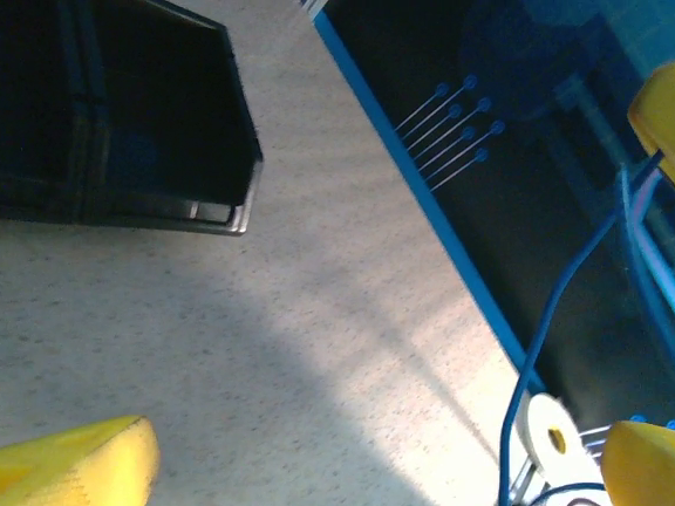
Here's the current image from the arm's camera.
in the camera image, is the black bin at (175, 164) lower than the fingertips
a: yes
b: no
b
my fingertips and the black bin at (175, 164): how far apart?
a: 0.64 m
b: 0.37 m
b
